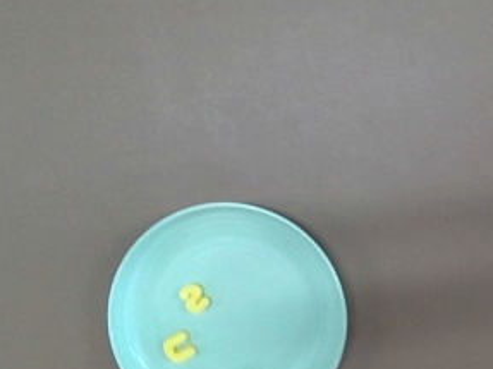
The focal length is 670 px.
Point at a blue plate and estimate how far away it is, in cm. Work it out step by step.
Pixel: (225, 297)
Edges: (109, 319), (346, 319)
Span in pixels = 346 - 109 = 237 px
Physical span ≈ 19.8 cm
Distance = focal length · physical span / span in pixels = 670 · 19.8 / 237 = 56.0 cm
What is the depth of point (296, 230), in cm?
54.9
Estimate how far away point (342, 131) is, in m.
0.563
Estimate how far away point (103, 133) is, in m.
0.563
